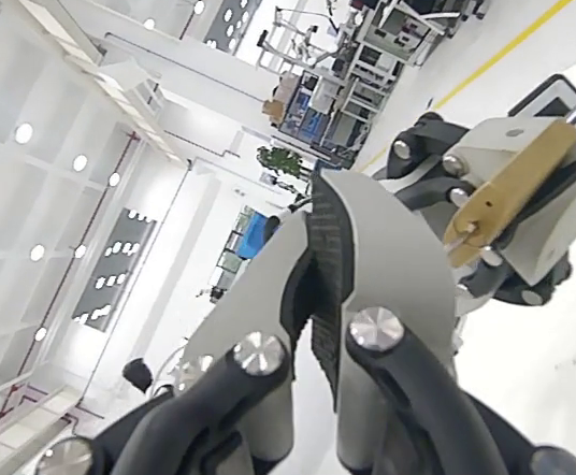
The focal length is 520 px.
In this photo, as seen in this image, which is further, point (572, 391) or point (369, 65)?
point (369, 65)

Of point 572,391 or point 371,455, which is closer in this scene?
point 371,455

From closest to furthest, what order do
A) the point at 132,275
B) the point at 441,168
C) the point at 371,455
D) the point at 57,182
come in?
the point at 371,455
the point at 441,168
the point at 57,182
the point at 132,275

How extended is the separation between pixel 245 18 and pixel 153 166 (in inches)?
83.91

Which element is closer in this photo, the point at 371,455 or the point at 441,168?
the point at 371,455

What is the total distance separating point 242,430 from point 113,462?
0.02 m

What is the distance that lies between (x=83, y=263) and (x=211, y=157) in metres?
2.04

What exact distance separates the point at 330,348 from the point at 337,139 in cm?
587.3

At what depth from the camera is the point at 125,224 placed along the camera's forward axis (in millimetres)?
6359

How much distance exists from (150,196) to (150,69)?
2011 mm

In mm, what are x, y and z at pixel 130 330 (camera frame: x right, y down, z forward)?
(-1891, 1117, 6316)

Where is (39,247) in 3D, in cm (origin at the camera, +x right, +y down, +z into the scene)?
(-266.7, 10.1, 551.7)

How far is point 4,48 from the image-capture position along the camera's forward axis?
3.79m

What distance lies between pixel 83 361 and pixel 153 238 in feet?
5.62

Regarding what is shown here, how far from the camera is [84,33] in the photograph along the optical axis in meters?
4.00

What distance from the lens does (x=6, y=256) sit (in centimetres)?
505.0

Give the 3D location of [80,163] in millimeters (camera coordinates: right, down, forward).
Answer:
(-2291, -830, 5656)

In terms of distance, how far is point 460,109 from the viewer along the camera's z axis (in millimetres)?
3345

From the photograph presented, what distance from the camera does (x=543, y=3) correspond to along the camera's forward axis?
2685 mm

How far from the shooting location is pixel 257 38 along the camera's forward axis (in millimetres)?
6105

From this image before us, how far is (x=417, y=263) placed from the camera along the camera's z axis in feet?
0.33

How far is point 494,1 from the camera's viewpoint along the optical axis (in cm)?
355.2

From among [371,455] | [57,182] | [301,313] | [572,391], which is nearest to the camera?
[371,455]
